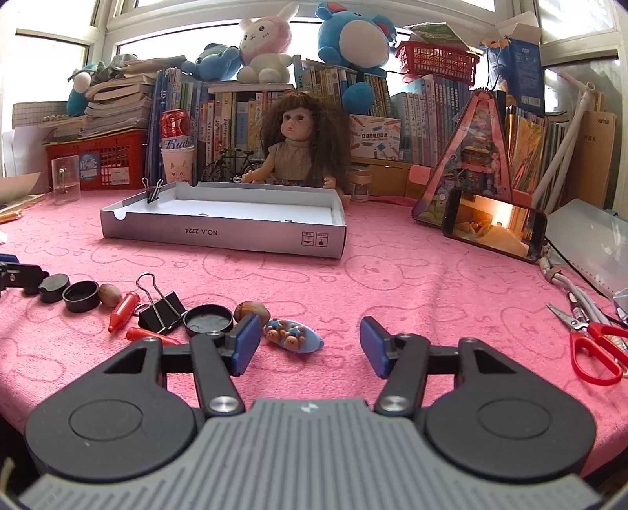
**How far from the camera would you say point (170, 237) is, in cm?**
30.5 cm

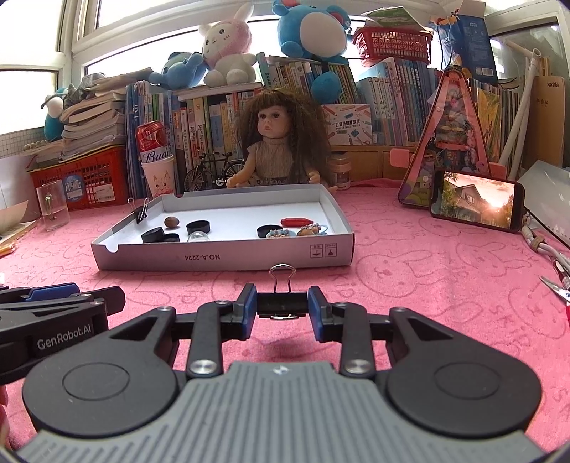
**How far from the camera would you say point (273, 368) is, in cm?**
5.7 cm

